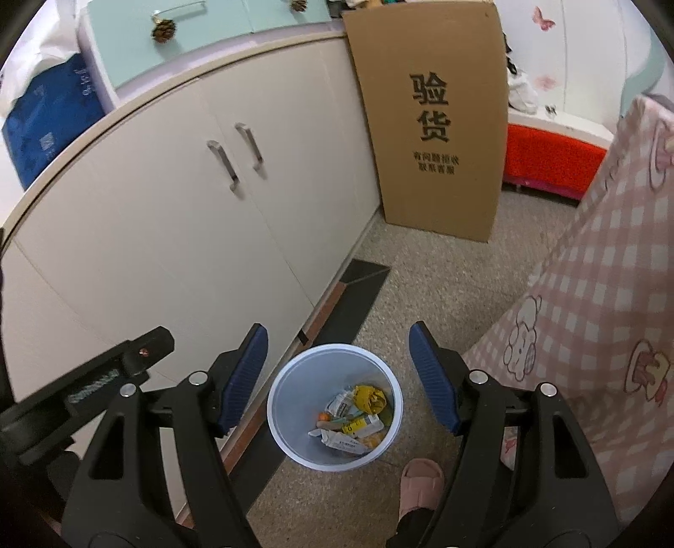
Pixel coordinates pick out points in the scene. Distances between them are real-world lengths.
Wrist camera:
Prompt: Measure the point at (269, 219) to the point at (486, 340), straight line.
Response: 0.463m.

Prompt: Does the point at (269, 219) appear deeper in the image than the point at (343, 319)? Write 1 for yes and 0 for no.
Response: 0

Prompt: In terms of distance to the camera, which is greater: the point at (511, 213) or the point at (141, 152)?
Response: The point at (511, 213).

